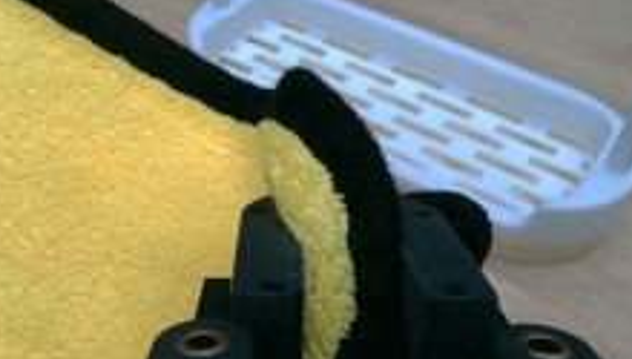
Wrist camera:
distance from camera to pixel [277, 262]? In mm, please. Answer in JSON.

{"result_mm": 82}

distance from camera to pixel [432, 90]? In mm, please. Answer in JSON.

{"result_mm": 240}

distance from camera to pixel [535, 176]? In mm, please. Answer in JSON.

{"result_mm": 208}

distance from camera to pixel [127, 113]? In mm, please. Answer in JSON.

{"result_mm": 121}

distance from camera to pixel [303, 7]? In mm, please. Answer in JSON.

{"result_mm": 261}

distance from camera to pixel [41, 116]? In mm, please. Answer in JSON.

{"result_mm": 127}

